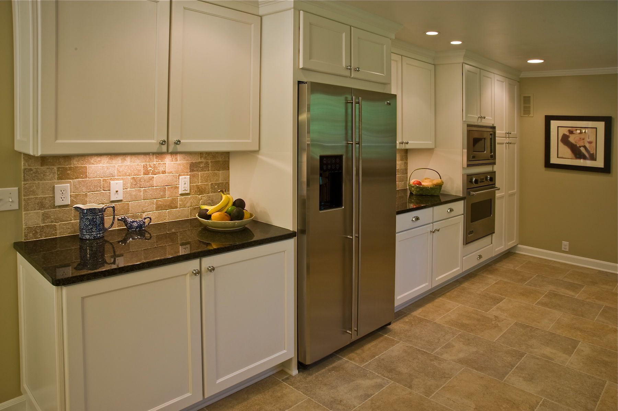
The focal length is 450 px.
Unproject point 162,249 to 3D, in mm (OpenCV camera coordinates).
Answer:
(-714, 216, 2199)

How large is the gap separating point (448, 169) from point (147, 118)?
3063mm

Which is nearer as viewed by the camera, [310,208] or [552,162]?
[310,208]

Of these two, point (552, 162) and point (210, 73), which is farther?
point (552, 162)

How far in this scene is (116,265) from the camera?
194cm

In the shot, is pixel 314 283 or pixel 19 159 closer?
pixel 19 159

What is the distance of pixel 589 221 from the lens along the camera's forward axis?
5.12 m

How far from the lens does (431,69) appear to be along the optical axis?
429 cm

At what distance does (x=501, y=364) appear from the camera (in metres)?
2.93

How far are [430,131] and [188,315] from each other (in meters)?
3.07

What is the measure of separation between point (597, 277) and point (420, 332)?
104 inches

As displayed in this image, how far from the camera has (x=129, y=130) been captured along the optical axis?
225cm

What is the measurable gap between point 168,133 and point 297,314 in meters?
1.29

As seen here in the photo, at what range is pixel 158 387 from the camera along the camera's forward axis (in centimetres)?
213

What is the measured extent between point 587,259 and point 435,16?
3.66 metres

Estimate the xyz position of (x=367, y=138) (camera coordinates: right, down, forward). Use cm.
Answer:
(38, -43, 294)

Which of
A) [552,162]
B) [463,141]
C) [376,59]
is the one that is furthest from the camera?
[552,162]

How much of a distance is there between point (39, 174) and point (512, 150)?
4881 millimetres

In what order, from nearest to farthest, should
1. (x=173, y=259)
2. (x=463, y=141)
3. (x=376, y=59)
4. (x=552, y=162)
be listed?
(x=173, y=259)
(x=376, y=59)
(x=463, y=141)
(x=552, y=162)

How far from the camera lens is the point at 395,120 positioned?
313 centimetres

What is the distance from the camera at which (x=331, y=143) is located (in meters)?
2.71

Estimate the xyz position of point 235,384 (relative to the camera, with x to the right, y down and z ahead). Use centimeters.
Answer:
(-40, 98, 248)

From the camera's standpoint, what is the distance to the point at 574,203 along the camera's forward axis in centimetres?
521
